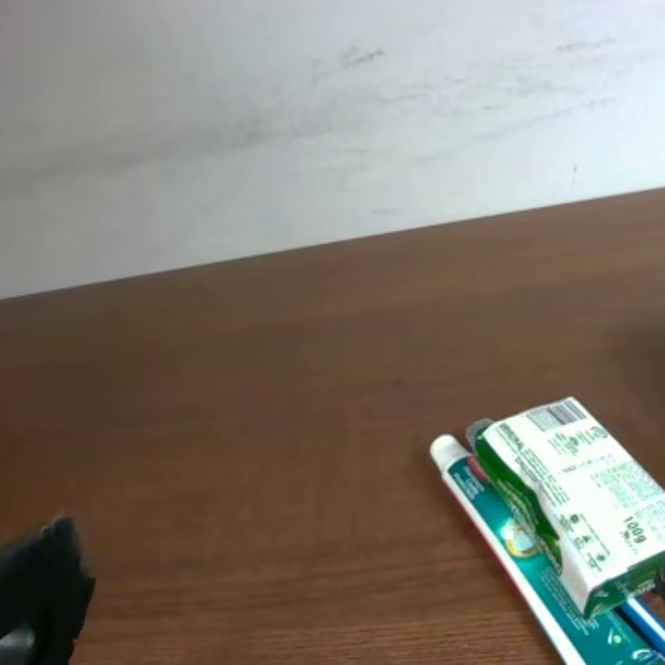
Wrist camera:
Query: To move the teal tube at <523, 569> toward the middle of the image, do I slide it right or left?
Result: left
Query: Is the teal tube at <523, 569> in the direction the gripper goes when it moves left in the camera image?
Result: no
